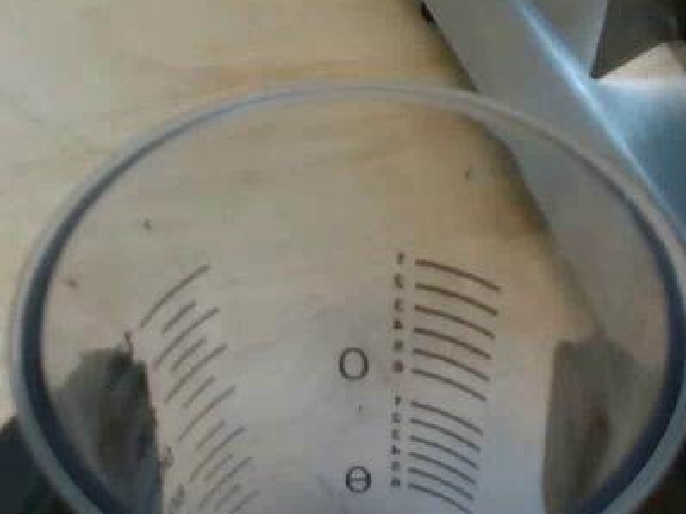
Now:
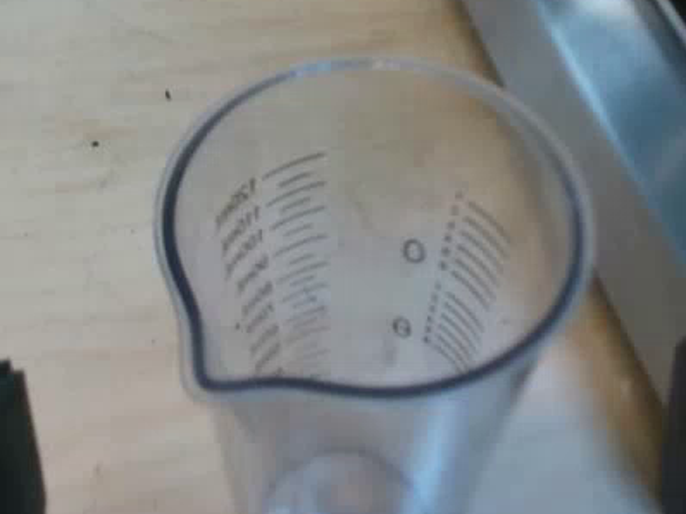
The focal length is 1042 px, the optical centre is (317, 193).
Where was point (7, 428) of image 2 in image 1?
on the gripper
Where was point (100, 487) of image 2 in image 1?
out of view
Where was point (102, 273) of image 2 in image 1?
hidden
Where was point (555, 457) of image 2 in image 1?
out of view
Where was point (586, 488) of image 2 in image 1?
out of view
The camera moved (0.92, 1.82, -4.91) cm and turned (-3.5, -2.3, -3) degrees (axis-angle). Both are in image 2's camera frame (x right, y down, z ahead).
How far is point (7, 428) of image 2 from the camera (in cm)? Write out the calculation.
Match in image 1: it moves with the camera, so can't triangulate
Estimated depth ≈ 11.0 cm
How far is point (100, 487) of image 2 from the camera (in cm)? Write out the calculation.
Match in image 1: out of view, so can't triangulate
Estimated depth ≈ 22.2 cm
